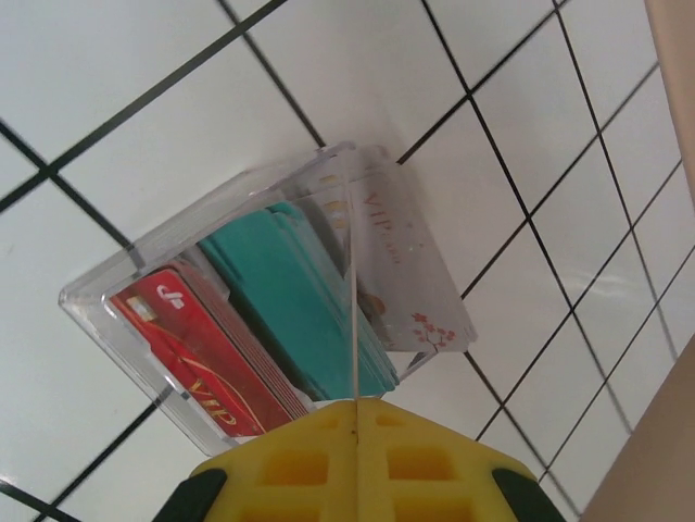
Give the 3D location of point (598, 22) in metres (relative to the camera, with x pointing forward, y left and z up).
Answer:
(0.311, -0.184, 0.178)

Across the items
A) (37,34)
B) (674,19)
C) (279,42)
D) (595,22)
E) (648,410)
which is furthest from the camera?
(648,410)

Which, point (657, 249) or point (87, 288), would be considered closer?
point (87, 288)

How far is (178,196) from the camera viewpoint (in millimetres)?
187

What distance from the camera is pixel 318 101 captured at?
213 millimetres

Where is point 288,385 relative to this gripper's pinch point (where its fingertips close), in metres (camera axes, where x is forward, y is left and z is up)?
(0.079, 0.026, -0.014)

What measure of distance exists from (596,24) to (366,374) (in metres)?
0.31

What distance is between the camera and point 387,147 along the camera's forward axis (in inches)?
9.32

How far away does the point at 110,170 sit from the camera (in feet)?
0.57

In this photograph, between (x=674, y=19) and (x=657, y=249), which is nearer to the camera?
(x=674, y=19)

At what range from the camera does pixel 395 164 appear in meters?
0.24

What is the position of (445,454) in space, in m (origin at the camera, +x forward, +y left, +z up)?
(0.068, -0.016, -0.030)

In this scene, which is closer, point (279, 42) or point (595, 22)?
point (279, 42)

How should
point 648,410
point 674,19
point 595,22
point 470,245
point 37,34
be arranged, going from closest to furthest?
point 37,34 < point 470,245 < point 595,22 < point 674,19 < point 648,410

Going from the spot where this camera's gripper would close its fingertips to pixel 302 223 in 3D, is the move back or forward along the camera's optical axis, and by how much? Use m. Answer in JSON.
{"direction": "forward", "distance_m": 0.057}

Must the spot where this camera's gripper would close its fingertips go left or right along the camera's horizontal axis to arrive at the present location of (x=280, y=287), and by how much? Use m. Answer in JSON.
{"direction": "left", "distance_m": 0.027}

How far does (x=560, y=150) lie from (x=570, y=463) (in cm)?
27.9

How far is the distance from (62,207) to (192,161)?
5.4 centimetres

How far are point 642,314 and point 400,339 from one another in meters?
0.34

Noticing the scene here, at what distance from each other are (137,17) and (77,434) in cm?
17.4

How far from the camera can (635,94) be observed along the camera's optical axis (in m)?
0.35

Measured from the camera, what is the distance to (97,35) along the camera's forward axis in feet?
0.54

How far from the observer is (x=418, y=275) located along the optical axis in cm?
16.7

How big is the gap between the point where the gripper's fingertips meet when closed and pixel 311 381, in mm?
97

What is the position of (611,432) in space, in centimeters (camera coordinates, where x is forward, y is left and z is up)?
(41.6, -25.9, -16.3)

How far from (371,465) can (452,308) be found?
11.3cm

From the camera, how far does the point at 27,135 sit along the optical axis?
0.16m
